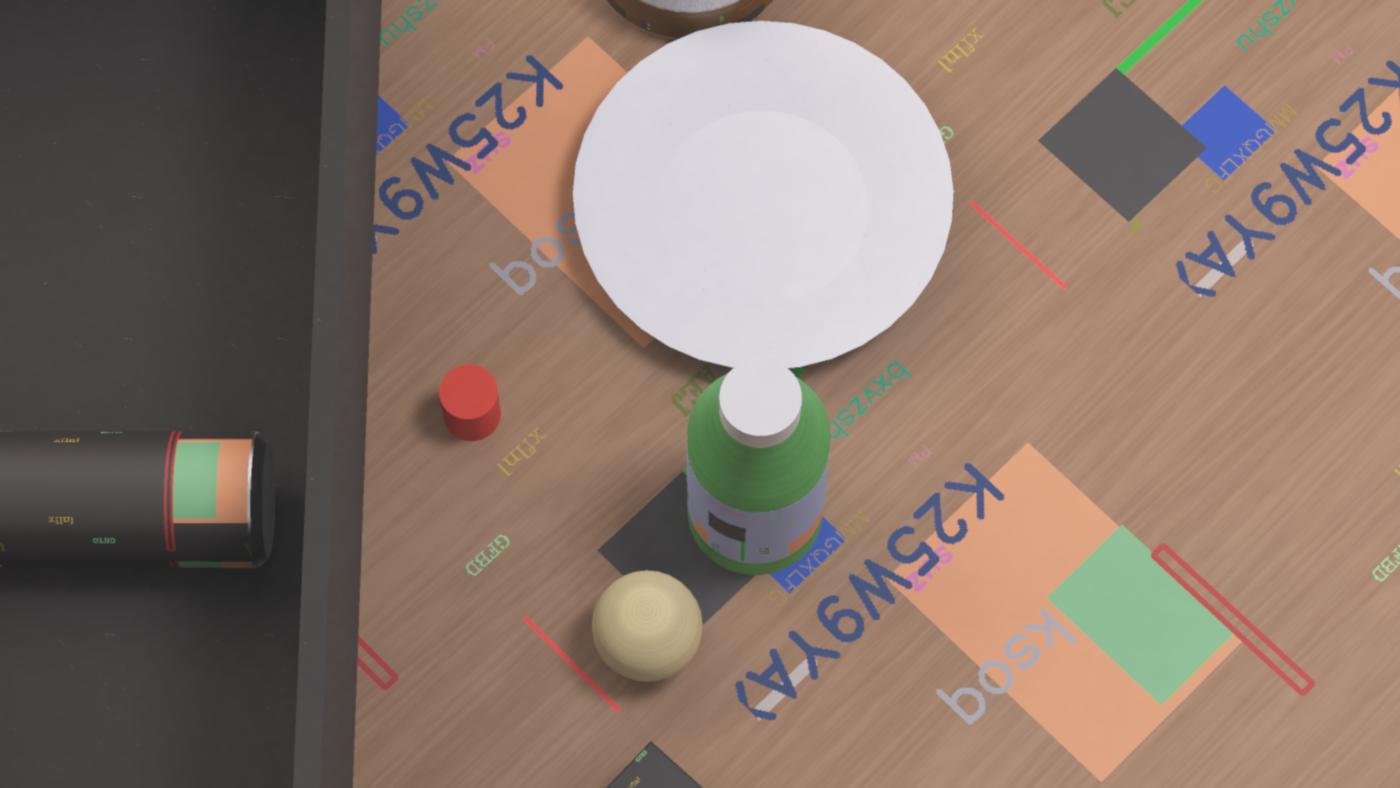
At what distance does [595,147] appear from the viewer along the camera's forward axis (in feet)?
4.91

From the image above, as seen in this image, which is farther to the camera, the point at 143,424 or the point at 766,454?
the point at 143,424

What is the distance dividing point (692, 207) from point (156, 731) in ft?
0.99

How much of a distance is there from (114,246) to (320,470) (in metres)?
0.21

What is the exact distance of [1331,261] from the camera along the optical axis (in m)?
1.50

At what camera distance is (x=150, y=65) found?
1526 mm

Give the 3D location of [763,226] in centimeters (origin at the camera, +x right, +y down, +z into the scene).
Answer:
(2.6, -6.8, 149.9)

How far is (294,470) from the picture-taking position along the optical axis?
4.799ft

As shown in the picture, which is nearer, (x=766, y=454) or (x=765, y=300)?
(x=766, y=454)

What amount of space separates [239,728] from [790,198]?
1.020 feet

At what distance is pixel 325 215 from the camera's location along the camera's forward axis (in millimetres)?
1374

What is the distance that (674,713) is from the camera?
1.43 m

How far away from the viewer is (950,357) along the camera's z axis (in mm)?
1483

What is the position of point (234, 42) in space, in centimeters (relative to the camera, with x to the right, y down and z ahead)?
(-19.4, -14.6, 152.9)

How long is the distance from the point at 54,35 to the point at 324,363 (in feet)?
0.85

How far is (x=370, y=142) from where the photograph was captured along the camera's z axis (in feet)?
4.88
